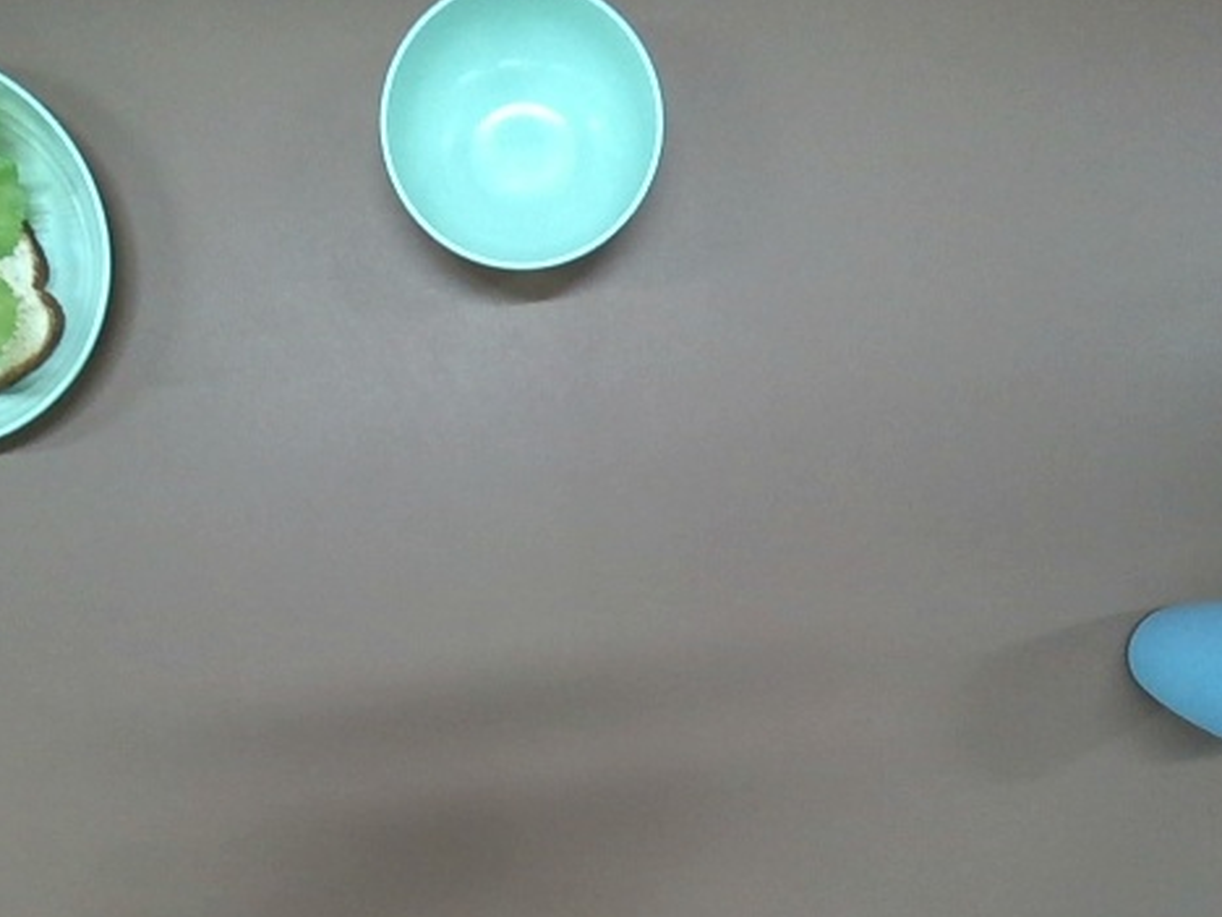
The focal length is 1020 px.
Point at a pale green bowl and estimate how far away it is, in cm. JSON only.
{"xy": [520, 118], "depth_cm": 52.1}
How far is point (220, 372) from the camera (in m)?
0.54
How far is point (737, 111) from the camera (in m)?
0.53
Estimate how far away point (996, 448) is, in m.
0.56
